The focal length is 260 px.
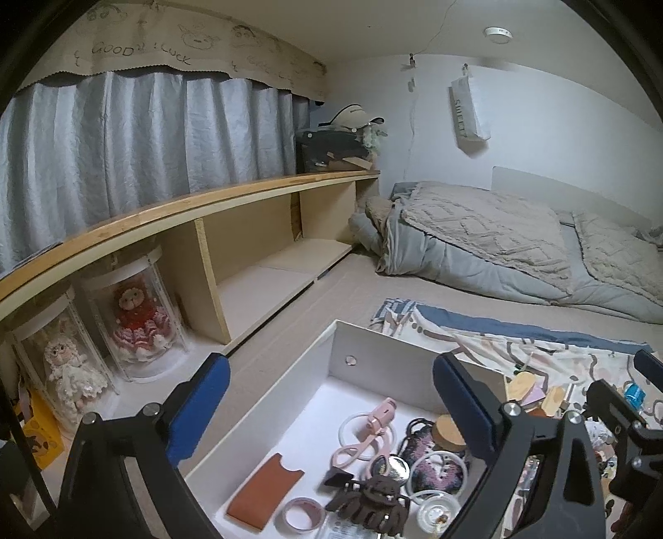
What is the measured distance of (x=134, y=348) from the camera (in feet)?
1.148

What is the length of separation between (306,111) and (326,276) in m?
0.878

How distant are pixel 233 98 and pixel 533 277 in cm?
115.7

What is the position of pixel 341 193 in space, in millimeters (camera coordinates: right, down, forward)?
(47, -352, 940)

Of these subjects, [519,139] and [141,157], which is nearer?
[141,157]

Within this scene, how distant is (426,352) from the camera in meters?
0.318

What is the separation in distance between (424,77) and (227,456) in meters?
1.414

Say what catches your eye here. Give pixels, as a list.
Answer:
- white ring (356, 433)

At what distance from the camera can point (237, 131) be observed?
695 millimetres

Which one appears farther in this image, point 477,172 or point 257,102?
point 477,172

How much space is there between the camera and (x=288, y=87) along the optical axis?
0.830 meters

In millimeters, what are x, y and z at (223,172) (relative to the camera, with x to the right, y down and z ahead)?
(-331, -351, 696)

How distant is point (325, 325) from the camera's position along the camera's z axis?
22.50 inches

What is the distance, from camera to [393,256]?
0.772 meters

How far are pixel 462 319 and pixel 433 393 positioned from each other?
11.38 inches

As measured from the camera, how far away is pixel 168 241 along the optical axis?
40.0cm

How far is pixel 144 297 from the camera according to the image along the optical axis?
15.75 inches

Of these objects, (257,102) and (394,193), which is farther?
(394,193)
